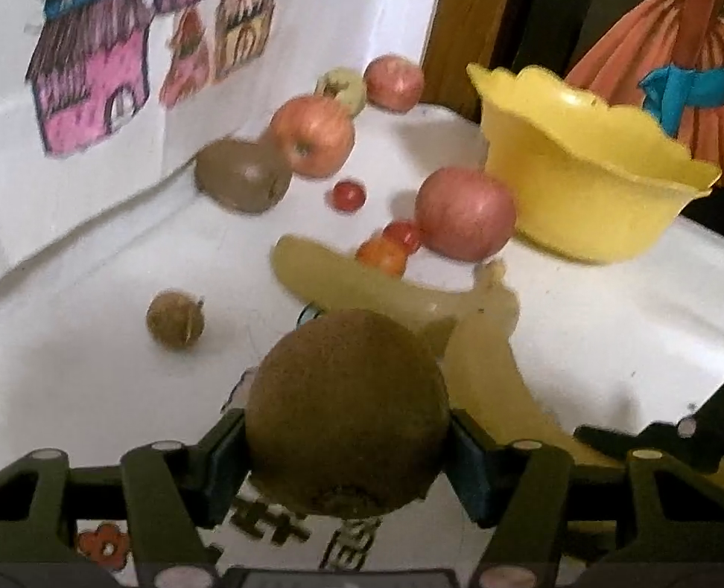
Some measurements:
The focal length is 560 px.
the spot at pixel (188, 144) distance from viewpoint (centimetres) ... 33.1
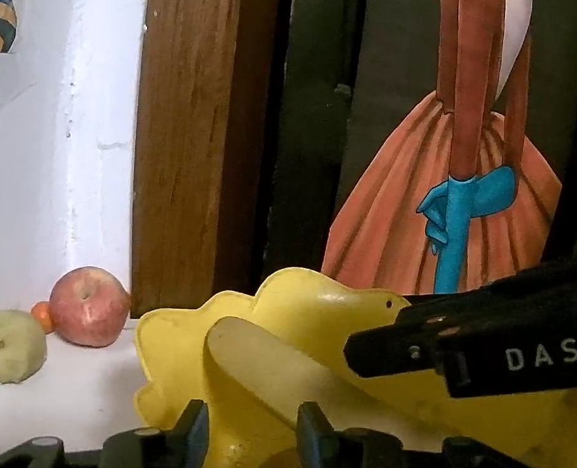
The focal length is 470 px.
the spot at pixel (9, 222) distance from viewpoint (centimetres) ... 31.6
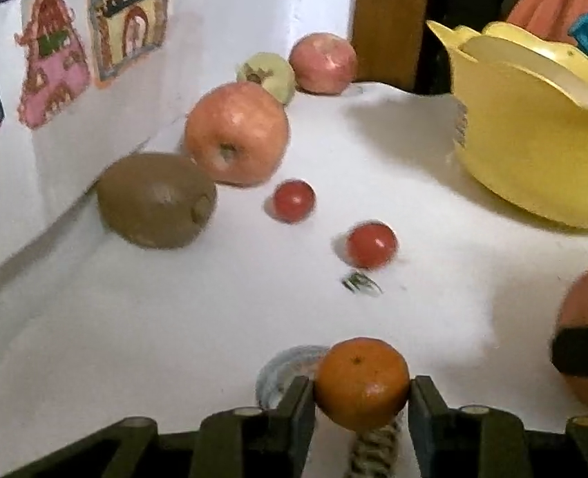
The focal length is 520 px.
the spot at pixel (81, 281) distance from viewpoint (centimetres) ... 23.9
